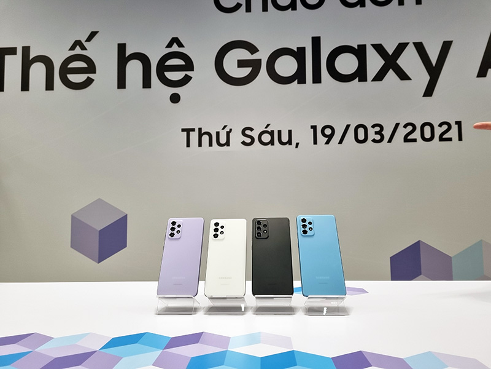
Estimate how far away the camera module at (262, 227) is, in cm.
74.0
